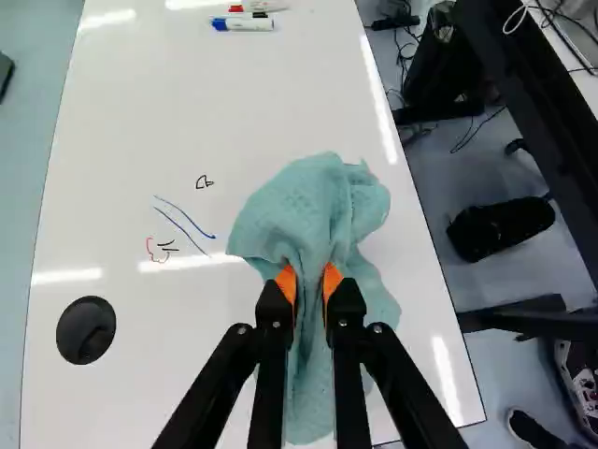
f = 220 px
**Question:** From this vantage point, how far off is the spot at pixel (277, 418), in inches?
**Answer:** 3.3 inches

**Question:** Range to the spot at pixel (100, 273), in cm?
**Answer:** 32.4 centimetres

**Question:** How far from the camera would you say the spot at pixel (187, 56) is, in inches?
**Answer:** 16.9 inches

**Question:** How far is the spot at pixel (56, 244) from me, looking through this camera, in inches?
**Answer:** 13.2 inches

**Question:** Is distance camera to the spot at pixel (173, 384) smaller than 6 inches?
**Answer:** no

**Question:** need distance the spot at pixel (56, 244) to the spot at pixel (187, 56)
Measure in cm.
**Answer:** 40.5 centimetres

